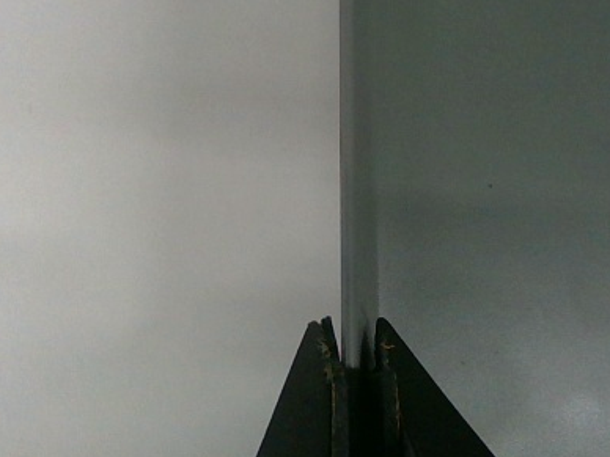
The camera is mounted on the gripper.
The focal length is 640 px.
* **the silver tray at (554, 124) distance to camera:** 4.7 in
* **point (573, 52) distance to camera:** 4.9 in
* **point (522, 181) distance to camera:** 4.5 in
